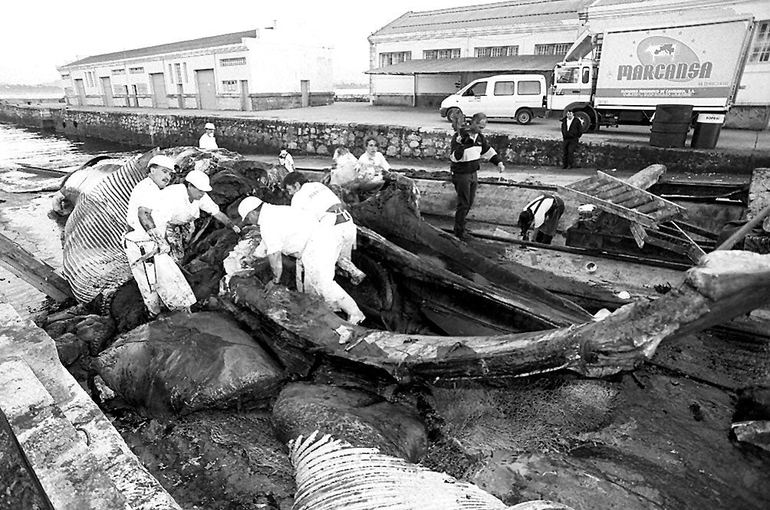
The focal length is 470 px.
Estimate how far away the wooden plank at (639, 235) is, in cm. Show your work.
Edges: (631, 222), (643, 247)
True size ≈ 29.4 cm
Apparent size = √((643 − 631)² + (247 − 222)²) = 28 px
Depth = focal length × true size ÷ apparent size = 470 × 29.4 ÷ 28 = 493.5 cm
